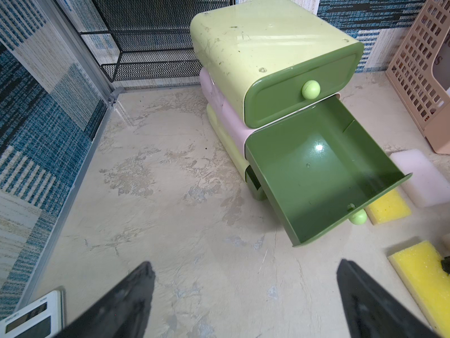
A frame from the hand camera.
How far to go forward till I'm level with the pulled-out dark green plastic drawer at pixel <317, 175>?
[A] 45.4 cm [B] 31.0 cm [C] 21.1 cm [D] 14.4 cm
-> C
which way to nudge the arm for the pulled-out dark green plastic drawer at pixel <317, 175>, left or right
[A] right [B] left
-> A
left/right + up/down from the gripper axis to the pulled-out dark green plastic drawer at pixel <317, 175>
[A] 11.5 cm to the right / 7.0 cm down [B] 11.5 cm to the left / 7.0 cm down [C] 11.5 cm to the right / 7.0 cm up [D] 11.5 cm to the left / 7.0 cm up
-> A
